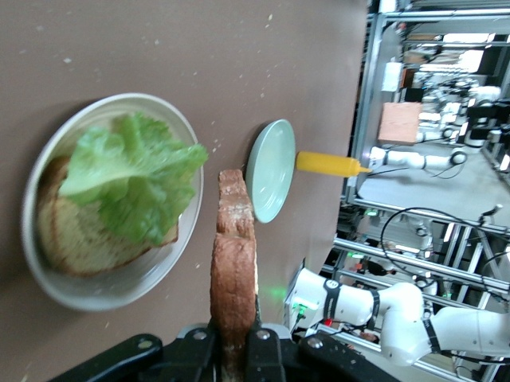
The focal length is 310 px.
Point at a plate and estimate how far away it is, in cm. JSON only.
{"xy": [269, 170], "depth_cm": 61.1}
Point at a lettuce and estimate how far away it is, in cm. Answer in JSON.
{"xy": [131, 169], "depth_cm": 25.7}
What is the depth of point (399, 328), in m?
0.886
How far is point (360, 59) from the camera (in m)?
1.309
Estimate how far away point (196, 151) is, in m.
0.326
